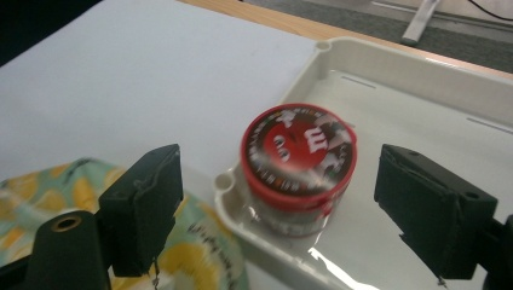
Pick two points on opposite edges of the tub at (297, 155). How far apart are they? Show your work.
Real size ≈ 5.9 cm
Edge pixels: (242, 141), (343, 191)
Apparent size = √((343 - 242)² + (191 - 141)²) = 113 px
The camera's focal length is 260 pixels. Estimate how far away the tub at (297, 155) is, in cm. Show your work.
Distance from the camera = focal length × real size / apparent size = 260 × 5.9 / 113 = 13.6 cm
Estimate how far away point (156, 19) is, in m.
0.372
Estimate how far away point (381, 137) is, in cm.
23.3
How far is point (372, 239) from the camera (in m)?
0.189
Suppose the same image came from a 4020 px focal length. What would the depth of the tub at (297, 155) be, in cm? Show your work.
Distance from the camera = focal length × real size / apparent size = 4020 × 5.9 / 113 = 209.9 cm
